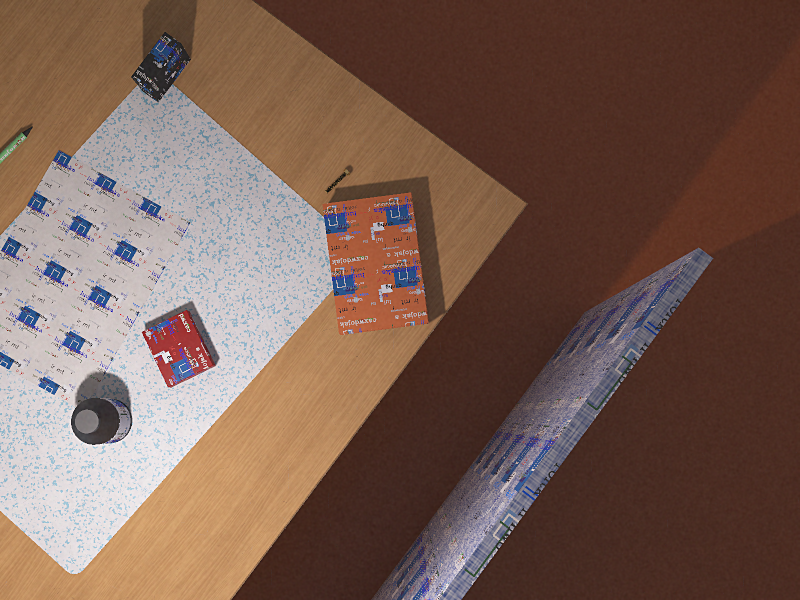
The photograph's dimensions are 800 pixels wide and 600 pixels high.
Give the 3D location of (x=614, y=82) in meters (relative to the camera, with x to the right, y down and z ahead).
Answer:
(0.396, -0.401, 2.683)

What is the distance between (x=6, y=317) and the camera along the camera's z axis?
1998 millimetres

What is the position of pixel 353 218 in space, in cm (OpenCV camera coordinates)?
(-6.3, -11.1, 197.6)

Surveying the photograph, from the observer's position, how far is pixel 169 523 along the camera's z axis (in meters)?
1.976

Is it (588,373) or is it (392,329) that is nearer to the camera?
(588,373)

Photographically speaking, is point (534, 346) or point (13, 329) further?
point (534, 346)

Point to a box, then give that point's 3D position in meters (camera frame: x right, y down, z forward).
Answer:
(161,67), at (-0.317, -0.309, 1.934)

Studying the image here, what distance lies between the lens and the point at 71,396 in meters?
1.989

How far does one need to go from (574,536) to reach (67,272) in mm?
1090

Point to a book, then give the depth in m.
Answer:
(375, 263), 1.971 m

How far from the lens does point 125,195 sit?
201.1 cm

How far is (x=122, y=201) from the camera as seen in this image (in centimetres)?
201.0

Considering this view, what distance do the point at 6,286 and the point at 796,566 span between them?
1.481 m

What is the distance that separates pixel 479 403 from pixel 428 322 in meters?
0.693

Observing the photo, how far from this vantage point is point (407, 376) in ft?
8.665

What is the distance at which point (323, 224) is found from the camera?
2007mm

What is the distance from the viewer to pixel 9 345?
1.995 metres

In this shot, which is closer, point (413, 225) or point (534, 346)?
point (413, 225)

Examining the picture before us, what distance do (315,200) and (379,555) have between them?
2.802 feet
